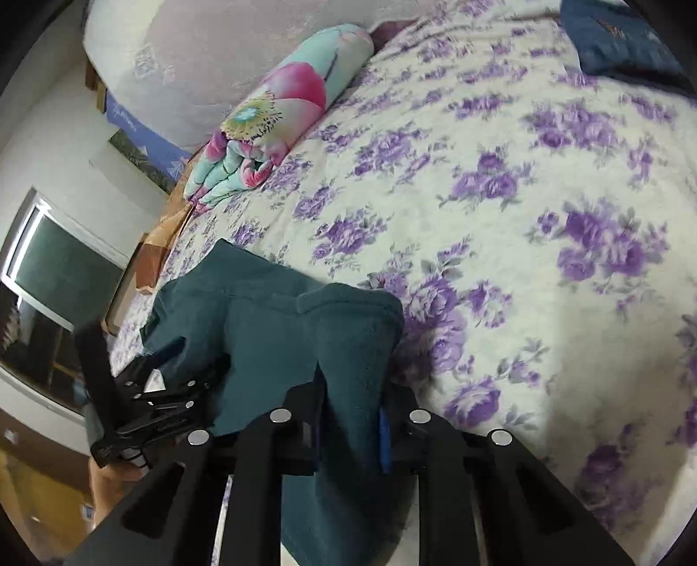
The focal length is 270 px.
- I need to know: is the pants located at column 278, row 323 over 7 centimetres from the camera? (Y/N)
= Y.
- I need to know: is the spot at pixel column 127, row 221 over 77 centimetres from the camera? (Y/N)
= Y.
- I need to know: is the spot at pixel column 140, row 203 over 50 centimetres from the camera? (Y/N)
= Y.
- I need to know: is the spot at pixel column 511, row 487 over 2 centimetres from the camera? (Y/N)
= Y.
- I need to know: is the spot at pixel column 359, row 376 over 20 centimetres from the camera? (Y/N)
= N.
- I need to know: is the spot at pixel column 294, row 265 over 30 centimetres from the camera? (Y/N)
= N.
- Who's farther from the camera here, the spot at pixel column 444, row 443 or the spot at pixel column 275, row 257?
= spot at pixel column 275, row 257
- The pants located at column 278, row 323 and the spot at pixel column 359, row 376: distance, in cm? Number only.
= 9.3
